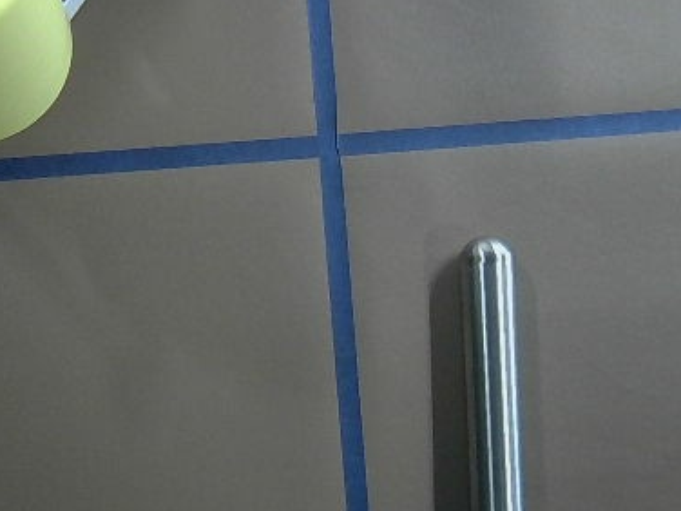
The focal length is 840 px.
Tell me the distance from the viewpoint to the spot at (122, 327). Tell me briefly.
Close to 364 mm.
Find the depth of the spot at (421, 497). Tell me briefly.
Estimated at 370 mm.
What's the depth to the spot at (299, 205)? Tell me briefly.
I'd say 372 mm.
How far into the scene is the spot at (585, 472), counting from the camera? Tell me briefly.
It's about 376 mm away.
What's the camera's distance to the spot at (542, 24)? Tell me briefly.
Around 382 mm.
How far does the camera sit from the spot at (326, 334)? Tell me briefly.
Maybe 370 mm.
